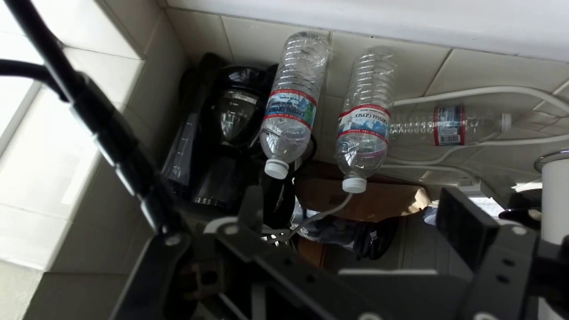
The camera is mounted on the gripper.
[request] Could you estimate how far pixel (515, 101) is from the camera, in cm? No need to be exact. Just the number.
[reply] 46
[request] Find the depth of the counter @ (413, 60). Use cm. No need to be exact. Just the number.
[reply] 43
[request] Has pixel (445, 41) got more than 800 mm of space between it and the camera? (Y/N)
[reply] N
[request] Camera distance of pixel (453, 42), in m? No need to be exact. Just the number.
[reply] 0.40
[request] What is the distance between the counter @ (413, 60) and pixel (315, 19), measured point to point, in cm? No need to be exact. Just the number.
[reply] 14
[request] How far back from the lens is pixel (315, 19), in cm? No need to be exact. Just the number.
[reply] 41
